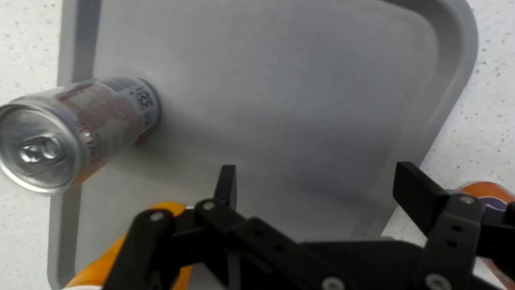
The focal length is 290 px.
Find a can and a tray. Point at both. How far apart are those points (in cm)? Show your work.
Can: pixel (70, 124), depth ≈ 15.6 cm
Tray: pixel (308, 87), depth ≈ 24.5 cm
Offset across the image ≈ 14.5 cm
Depth offset = 24.5 - 15.6 = 8.9 cm
Distance = sqrt(offset across the image^2 + depth offset^2) = sqrt(14.5^2 + 8.9^2) = 17.0 cm
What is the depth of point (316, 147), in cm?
26.2
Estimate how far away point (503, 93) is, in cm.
24.0
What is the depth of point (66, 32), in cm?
22.4
